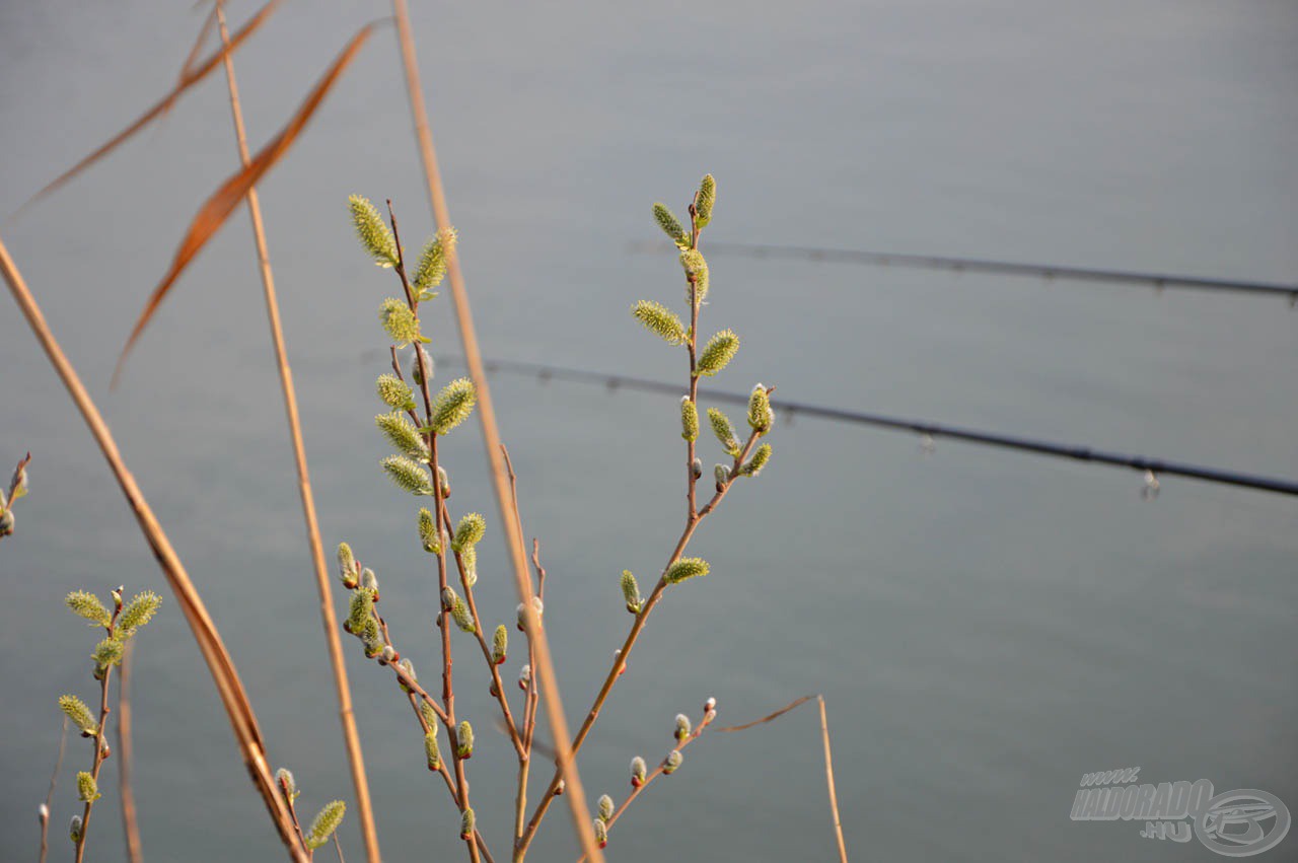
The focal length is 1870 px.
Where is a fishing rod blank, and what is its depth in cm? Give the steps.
Position in the image: (1000, 269)
Edges: (636, 242), (1296, 290)
Size in pixels = √((1296 − 636)² + (290 − 242)²) = 662 px
True size ≈ 130.0 cm
Depth = focal length × true size / size in pixels = 1870 × 130.0 / 662 = 367.2 cm
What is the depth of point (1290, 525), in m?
3.006
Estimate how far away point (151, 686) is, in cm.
281.6
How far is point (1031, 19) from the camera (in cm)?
439.0
